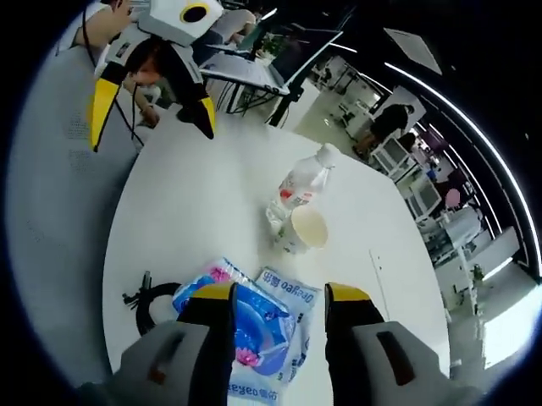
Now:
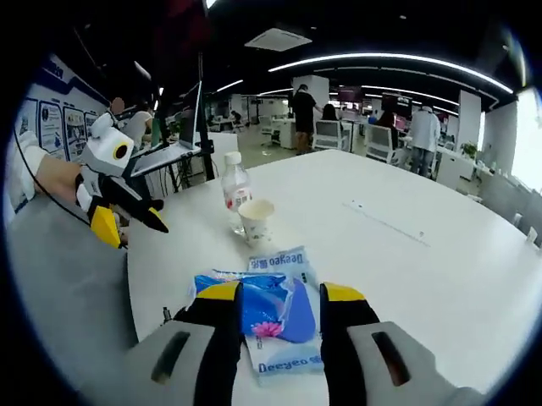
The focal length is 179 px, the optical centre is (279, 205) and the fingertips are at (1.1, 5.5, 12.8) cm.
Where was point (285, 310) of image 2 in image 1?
[271, 351]
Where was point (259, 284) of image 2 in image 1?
[261, 308]
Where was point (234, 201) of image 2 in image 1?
[293, 197]
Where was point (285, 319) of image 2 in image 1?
[266, 358]
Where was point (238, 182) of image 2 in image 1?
[313, 182]
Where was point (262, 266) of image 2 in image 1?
[272, 283]
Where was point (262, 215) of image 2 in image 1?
[312, 242]
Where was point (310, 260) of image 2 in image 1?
[315, 305]
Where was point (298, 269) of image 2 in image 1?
[300, 307]
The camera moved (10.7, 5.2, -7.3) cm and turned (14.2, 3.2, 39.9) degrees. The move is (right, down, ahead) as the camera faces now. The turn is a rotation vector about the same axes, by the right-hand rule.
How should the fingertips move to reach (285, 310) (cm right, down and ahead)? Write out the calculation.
Same point in image 1: (271, 351)
Lens distortion: too large to triangulate
Depth by eye ≈ 19.6 cm
Right of the camera ≈ 0.9 cm
Down from the camera ≈ 13.2 cm
From the fingertips = (right, down, depth) − fingertips = (0.9, 13.2, 19.6) − (1.1, 5.5, 12.8) = (-0.2, 7.7, 6.8) cm
Would the fingertips close on that exact spot? no
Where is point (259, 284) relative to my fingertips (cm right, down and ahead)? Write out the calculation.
Same point in image 1: (261, 308)
Lens distortion: too large to triangulate
Depth by eye ≈ 25.0 cm
Right of the camera ≈ -3.0 cm
Down from the camera ≈ 12.0 cm
From the fingertips = (right, down, depth) − fingertips = (-3.0, 12.0, 25.0) − (1.1, 5.5, 12.8) = (-4.1, 6.5, 12.2) cm
Would the fingertips close on that exact spot? no
